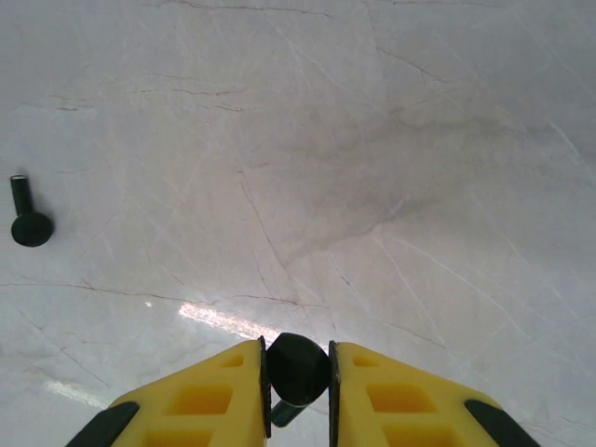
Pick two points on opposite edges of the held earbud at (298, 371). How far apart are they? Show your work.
Actual size: about 1.9 cm
Edges: (295, 334), (303, 410)
Size in the image = sqrt((303 - 295)^2 + (410 - 334)^2) = 76 px
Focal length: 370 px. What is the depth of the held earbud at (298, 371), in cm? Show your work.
Distance = focal length * actual size / size in the image = 370 * 1.9 / 76 = 9.2 cm
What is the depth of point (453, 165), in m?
0.132
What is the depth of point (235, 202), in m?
0.149
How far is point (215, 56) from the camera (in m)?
0.139
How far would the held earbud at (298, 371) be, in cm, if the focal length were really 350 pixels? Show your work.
Distance = focal length * actual size / size in the image = 350 * 1.9 / 76 = 8.8 cm
